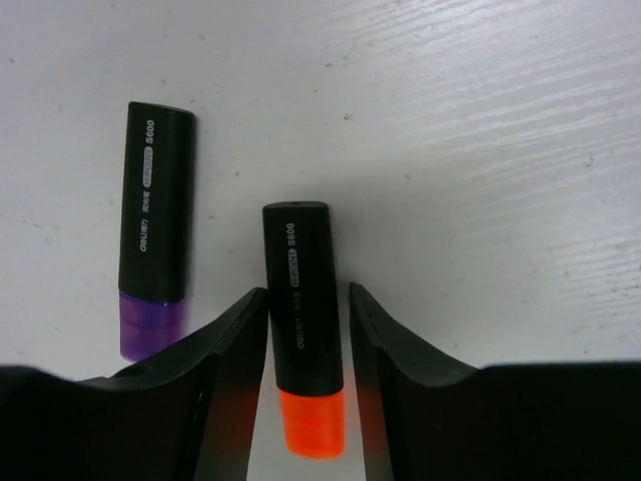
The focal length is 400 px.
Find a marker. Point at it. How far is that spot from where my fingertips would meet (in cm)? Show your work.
Where the fingertips would meet: pixel (308, 294), depth ≈ 14.9 cm
Marker: pixel (161, 132), depth ≈ 13.6 cm
Ahead = object depth - fingertip depth = 13.6 - 14.9 = -1.3 cm
Right of the fingertips ≈ -5.0 cm
Down from the fingertips ≈ -5.7 cm
Distance = sqrt(ahead^2 + right^2 + down^2) = sqrt((-1.3)^2 + (-5.0)^2 + (-5.7)^2) = 7.7 cm
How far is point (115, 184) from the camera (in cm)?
15.9
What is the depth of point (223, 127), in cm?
14.2
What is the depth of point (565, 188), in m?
0.125
